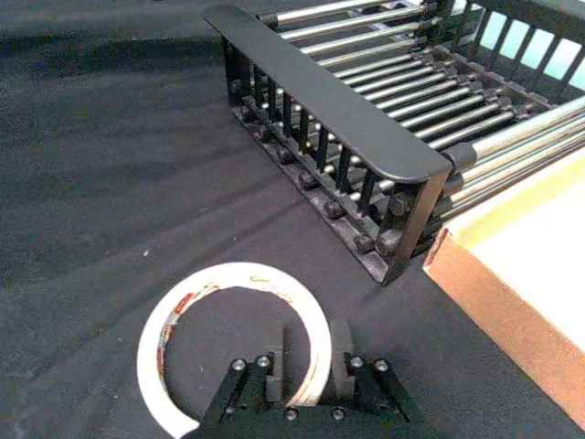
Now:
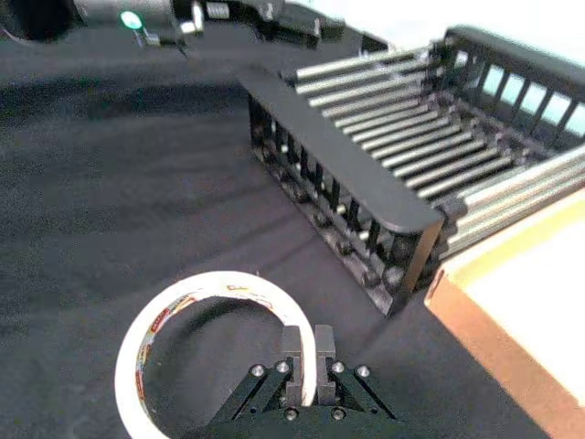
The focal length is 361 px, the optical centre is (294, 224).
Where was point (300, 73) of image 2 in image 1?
[280, 17]
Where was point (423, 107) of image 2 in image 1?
[416, 62]
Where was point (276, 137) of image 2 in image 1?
[255, 92]
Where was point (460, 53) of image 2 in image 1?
out of view
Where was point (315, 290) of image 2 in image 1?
[301, 258]
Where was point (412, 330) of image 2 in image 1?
[410, 299]
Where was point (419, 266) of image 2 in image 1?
[419, 226]
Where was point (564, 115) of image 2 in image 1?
[570, 66]
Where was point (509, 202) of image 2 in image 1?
[519, 153]
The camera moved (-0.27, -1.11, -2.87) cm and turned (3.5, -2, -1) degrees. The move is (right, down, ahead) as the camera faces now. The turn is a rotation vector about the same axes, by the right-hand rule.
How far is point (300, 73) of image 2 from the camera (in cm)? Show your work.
Same point in image 1: (280, 17)
Lens distortion: small
With the camera's turn undone = (280, 17) rotated by (-3.5, 2, 1) degrees = (296, 45)
Disparity in y = 45 - 73 = -28 px
Pixels from centre = 45 - 224 = -179 px
Depth = (focal length * move down - pixels from centre * move ahead) / disparity = (361 * (-1.11) - (-179) * (-2.87)) / (-28) = (-400.71 - 513.73) / (-28) = -914.44 / (-28) = 32.7 cm
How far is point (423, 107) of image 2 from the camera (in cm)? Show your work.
Same point in image 1: (416, 62)
Lens distortion: small
With the camera's turn undone = (416, 62) rotated by (-3.5, 2, 1) degrees = (430, 88)
Disparity in y = 88 - 107 = -19 px
Pixels from centre = 88 - 224 = -136 px
Depth = (focal length * move down - pixels from centre * move ahead) / disparity = (361 * (-1.11) - (-136) * (-2.87)) / (-19) = (-400.71 - 390.32) / (-19) = -791.03 / (-19) = 41.6 cm
